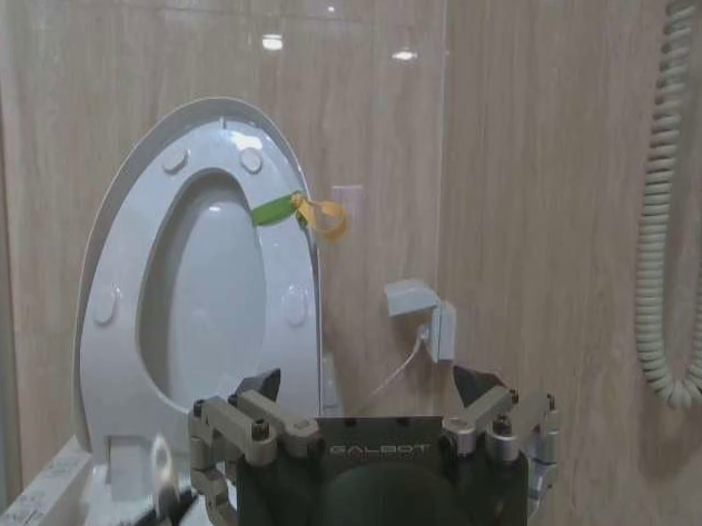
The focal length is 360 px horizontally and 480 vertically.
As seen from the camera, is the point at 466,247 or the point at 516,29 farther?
the point at 466,247

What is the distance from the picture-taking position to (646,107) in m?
0.332

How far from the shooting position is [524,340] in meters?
0.527

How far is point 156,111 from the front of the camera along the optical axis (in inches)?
34.21

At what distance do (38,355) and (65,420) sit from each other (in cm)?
13.6

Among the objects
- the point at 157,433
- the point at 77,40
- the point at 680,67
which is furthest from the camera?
the point at 77,40

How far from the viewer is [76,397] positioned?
0.553 m

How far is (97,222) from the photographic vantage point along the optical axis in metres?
0.563

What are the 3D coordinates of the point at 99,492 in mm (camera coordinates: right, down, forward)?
(-402, 275, 567)

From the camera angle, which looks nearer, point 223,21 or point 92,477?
point 92,477

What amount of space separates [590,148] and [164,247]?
62.6 cm

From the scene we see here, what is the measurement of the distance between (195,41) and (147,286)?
523 millimetres

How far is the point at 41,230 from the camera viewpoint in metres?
0.863

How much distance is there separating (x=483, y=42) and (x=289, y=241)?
0.476m

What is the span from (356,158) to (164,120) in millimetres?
449

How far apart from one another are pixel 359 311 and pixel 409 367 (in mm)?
172

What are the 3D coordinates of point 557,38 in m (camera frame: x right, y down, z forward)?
(0.273, -0.222, 0.466)

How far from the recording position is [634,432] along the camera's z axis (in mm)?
334

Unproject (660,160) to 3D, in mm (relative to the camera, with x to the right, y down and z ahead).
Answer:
(258, -64, 292)

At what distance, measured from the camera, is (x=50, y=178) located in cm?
86.0

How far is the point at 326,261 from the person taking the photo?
2.998 feet

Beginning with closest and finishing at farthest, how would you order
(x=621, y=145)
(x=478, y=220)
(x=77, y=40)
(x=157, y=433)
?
1. (x=621, y=145)
2. (x=157, y=433)
3. (x=478, y=220)
4. (x=77, y=40)

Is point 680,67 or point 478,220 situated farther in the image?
point 478,220
